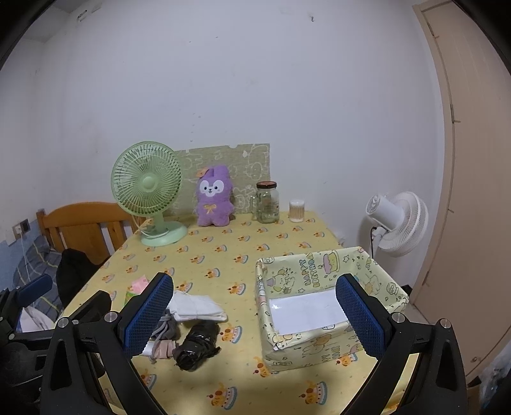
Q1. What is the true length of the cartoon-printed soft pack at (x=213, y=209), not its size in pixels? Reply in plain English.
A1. About 0.221 m.

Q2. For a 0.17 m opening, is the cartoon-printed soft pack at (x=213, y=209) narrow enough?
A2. yes

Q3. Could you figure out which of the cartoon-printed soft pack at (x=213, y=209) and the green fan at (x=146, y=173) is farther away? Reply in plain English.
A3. It's the cartoon-printed soft pack.

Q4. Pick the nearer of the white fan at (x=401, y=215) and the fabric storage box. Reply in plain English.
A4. The fabric storage box is closest.

